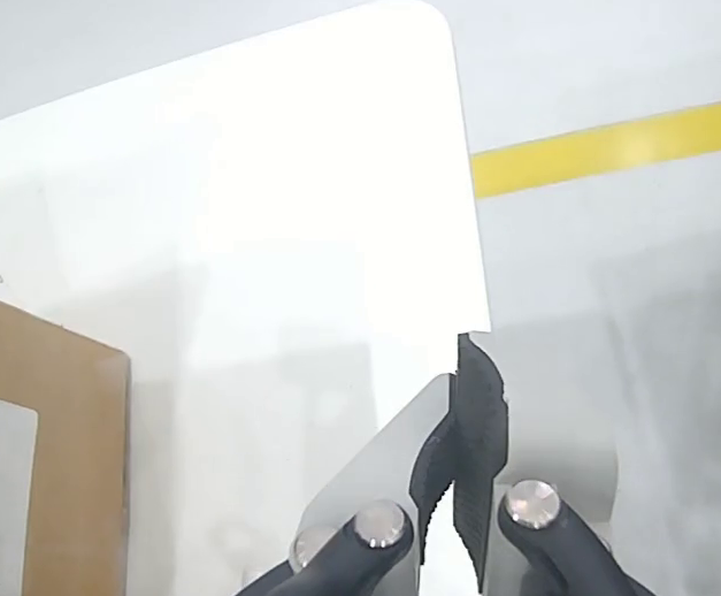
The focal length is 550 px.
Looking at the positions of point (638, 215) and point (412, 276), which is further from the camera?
point (638, 215)

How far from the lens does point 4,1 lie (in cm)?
185.2

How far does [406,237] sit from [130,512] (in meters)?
0.232

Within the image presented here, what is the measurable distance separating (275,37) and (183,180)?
4.98 inches

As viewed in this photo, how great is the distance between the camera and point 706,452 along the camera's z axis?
731 mm

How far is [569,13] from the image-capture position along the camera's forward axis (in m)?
1.153

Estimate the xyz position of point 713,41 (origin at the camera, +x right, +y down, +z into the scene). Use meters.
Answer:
(0.668, -0.503, 1.012)

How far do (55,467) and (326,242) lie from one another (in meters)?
0.192

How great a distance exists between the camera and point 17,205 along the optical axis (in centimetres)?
47.7

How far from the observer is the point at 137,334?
1.274 ft

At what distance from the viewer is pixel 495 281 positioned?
969 mm

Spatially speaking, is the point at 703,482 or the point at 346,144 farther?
the point at 703,482

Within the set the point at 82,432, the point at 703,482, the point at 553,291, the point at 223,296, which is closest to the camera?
the point at 82,432

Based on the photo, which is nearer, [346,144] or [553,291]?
[346,144]

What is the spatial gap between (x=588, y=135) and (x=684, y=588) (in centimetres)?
80.2

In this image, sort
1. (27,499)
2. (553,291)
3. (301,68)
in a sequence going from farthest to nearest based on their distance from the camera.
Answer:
(553,291)
(301,68)
(27,499)

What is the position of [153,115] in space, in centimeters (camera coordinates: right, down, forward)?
(-15.3, -13.3, 46.0)

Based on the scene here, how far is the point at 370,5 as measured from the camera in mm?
425

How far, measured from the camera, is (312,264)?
1.181 feet

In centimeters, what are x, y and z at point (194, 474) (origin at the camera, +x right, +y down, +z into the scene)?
(-9.9, 10.4, 33.5)

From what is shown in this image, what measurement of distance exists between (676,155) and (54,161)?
93.0 centimetres

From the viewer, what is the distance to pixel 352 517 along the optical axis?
8.6 cm

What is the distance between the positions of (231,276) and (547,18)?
3.534 feet
